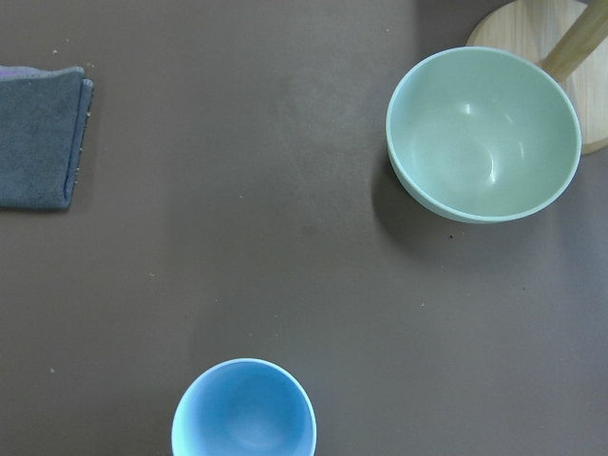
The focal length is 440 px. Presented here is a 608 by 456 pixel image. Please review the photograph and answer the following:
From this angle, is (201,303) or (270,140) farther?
(270,140)

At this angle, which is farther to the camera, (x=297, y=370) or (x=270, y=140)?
(x=270, y=140)

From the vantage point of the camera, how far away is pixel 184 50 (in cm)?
39.4

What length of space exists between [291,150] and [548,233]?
0.215 meters

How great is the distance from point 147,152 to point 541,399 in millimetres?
358

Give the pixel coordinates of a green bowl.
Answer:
(484, 134)

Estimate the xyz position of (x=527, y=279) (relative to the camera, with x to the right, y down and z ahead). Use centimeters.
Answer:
(17.0, 4.1, 33.6)

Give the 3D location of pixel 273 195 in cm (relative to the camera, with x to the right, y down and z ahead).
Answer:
(-2.6, -2.6, 35.7)

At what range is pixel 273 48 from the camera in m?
0.393

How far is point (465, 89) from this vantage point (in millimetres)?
346

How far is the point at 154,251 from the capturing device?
13.64 inches

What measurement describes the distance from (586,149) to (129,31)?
0.408 metres

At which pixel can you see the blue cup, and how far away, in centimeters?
(245,410), 31.3 centimeters

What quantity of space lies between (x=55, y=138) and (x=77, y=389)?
0.200 m

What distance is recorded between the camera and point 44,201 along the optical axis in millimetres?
348

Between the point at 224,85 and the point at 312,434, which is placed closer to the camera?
the point at 312,434

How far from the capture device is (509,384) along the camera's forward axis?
316 mm

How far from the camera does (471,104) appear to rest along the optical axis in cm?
35.2

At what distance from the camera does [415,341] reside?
0.325 m
